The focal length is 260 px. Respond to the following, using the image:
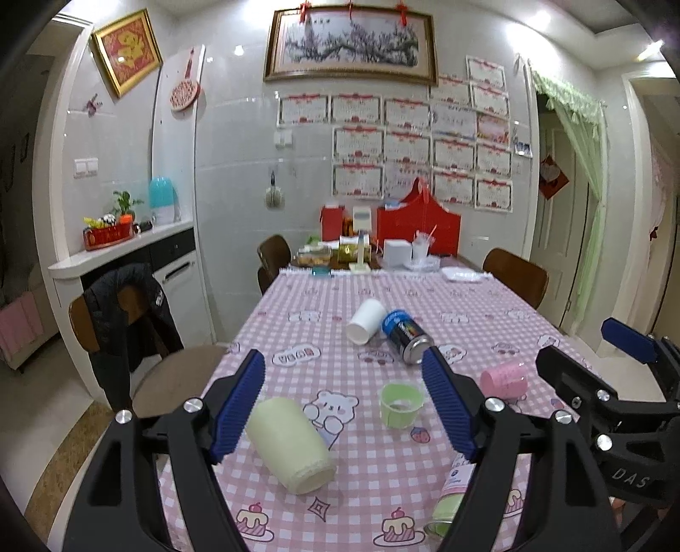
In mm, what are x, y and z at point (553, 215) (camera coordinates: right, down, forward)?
(1900, -613, 1725)

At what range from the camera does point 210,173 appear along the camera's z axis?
4.210 feet

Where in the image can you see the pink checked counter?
(488, 314)

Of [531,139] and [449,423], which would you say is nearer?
[449,423]

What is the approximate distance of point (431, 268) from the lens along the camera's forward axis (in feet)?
3.10

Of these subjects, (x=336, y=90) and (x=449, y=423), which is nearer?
(x=449, y=423)

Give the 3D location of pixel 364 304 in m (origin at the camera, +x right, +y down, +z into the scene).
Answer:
(0.049, 0.044, 0.560)

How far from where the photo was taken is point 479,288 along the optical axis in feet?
2.70

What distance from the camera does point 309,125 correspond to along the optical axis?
119.7 centimetres

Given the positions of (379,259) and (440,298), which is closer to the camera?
(440,298)

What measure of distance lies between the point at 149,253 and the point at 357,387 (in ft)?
3.73

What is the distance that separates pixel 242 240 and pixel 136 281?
2.445ft

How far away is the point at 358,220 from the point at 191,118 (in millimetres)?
1234

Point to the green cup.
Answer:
(402, 405)

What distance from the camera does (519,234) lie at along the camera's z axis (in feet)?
4.50

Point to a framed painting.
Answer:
[350,44]

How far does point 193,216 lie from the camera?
4.440 feet

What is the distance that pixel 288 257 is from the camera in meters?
1.19

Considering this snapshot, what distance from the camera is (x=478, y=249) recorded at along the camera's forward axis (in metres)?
1.42

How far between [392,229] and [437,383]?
1.16 m
